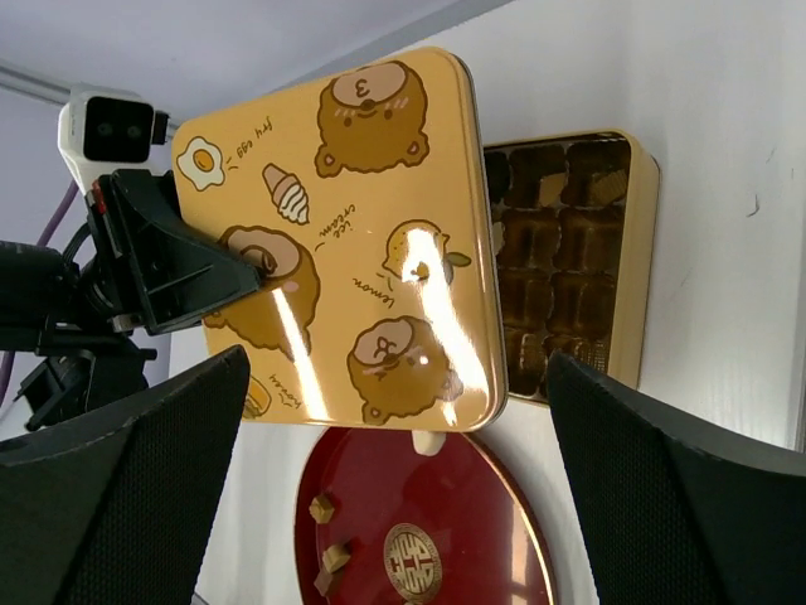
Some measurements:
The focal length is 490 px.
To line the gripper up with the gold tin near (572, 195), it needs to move 117mm to the right.
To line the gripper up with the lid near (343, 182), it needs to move 27mm to the left.
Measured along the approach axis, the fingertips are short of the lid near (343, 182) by 113mm.
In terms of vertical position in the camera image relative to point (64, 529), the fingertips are further up.
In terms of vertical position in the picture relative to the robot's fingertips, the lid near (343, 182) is further up.
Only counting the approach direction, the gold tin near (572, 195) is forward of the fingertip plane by 192mm.
